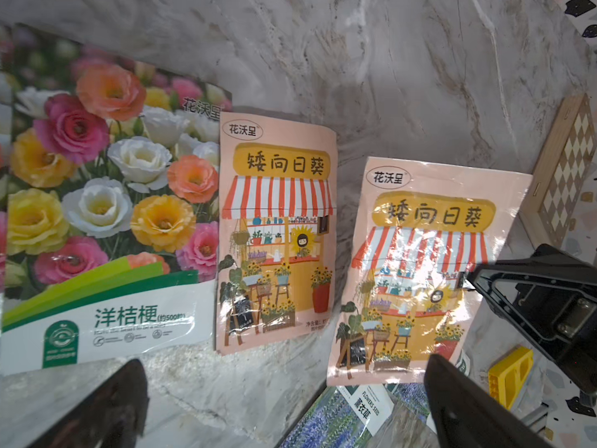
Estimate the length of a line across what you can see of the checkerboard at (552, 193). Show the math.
Physical size ≈ 27.1 cm
Edges: (535, 246), (586, 95)
Size in the image = √((586 - 535)² + (246 - 95)²) = 159 px
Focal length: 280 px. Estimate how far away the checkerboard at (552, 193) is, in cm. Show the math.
Depth = focal length · physical size / size in the image = 280 · 27.1 / 159 = 47.7 cm
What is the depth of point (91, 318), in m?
0.168
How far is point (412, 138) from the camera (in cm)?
30.7
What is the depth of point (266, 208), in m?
0.218
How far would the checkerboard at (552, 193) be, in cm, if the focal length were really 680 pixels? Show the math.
Depth = focal length · physical size / size in the image = 680 · 27.1 / 159 = 115.9 cm
